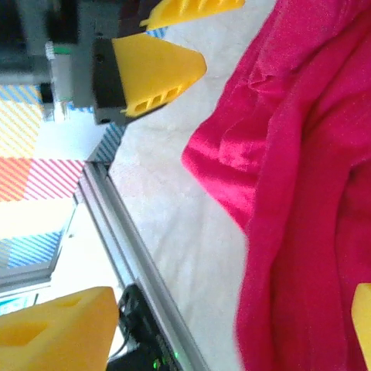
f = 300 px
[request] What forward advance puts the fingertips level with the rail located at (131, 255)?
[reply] 24.0 centimeters along the approach axis.
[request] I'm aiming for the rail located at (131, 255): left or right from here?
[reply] Hmm, left.
